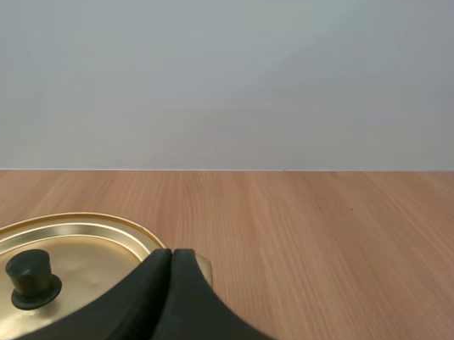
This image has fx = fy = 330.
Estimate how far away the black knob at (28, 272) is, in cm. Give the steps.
Physical size ~ 3.2 cm
Edges: (20, 252), (42, 305)
Size in the image = sqrt((42 - 20)**2 + (305 - 252)**2) = 57 px
Depth = focal length * physical size / size in the image = 330 * 3.2 / 57 = 18.5 cm
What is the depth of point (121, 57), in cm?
42.3
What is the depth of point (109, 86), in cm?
44.2
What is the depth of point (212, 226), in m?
0.383
